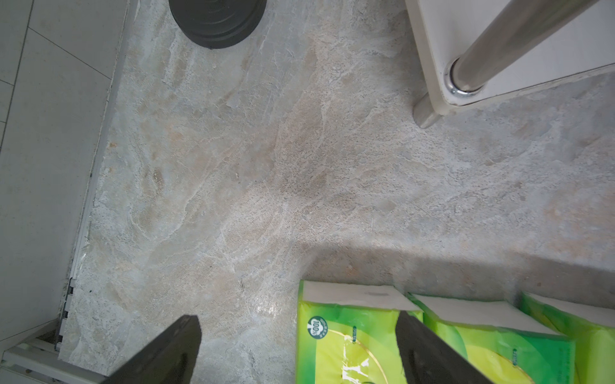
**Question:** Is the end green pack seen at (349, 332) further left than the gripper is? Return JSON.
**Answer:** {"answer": false}

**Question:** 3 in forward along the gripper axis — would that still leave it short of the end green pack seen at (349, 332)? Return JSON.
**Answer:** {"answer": false}

